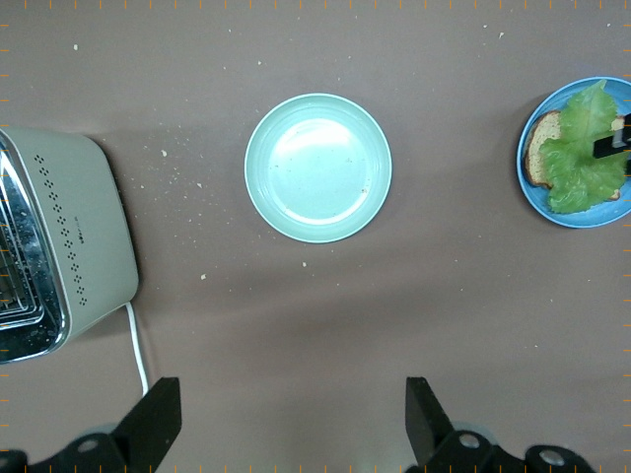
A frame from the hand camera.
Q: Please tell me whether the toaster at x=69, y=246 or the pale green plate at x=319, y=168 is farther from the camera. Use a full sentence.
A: Between the toaster at x=69, y=246 and the pale green plate at x=319, y=168, the greater distance from the camera belongs to the pale green plate.
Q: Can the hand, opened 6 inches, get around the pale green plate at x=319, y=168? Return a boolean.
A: False
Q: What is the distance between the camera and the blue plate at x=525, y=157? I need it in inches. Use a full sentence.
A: By my estimate, the blue plate at x=525, y=157 is 20.2 inches from the camera.
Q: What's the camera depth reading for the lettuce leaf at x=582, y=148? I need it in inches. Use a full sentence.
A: The image puts the lettuce leaf at x=582, y=148 at a depth of 19.4 inches.
